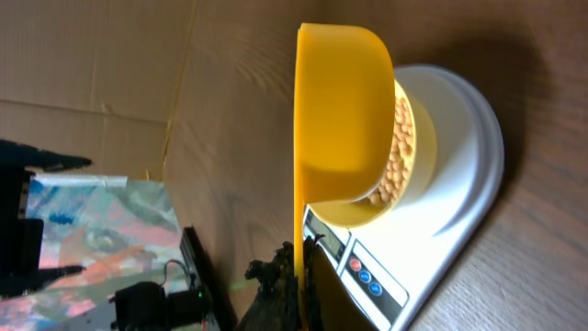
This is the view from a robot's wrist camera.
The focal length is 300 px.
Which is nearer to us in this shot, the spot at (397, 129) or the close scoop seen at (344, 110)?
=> Of the spot at (397, 129) and the close scoop seen at (344, 110), the one in front from the camera's view is the close scoop seen at (344, 110).
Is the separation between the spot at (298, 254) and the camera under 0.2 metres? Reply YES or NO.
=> YES
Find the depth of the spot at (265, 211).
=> The scene depth at the spot at (265, 211) is 0.452 metres.
